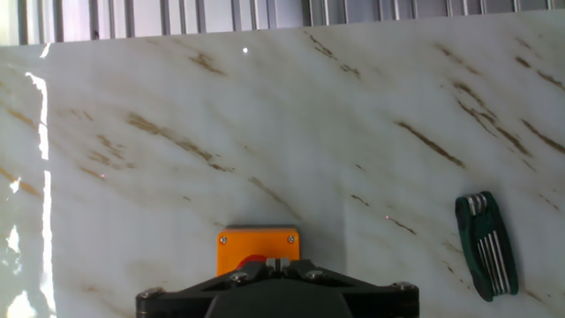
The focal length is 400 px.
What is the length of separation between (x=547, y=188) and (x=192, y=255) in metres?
0.389

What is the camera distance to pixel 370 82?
17.12 inches

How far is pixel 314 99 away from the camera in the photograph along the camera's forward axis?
1.418 ft

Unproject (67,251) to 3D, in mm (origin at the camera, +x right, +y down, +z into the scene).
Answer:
(-226, 99, 417)

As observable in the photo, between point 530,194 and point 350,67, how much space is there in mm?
238

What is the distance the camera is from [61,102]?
0.425 m

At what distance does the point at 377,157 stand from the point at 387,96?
6.8 cm

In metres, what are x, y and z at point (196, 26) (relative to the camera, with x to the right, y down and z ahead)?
(-0.097, -0.140, 0.437)

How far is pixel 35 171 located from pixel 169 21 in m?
0.212

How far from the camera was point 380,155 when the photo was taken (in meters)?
0.431

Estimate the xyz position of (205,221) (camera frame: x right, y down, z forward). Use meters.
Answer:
(-0.085, 0.070, 0.422)

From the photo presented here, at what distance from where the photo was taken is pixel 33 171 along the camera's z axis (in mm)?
420

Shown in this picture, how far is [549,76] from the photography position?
441 millimetres

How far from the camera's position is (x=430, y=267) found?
426 mm

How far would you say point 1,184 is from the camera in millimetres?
418

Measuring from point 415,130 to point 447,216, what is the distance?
9.9 cm

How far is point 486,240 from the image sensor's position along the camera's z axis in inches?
16.26

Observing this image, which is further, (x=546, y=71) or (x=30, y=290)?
(x=546, y=71)

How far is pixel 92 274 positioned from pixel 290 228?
0.702ft
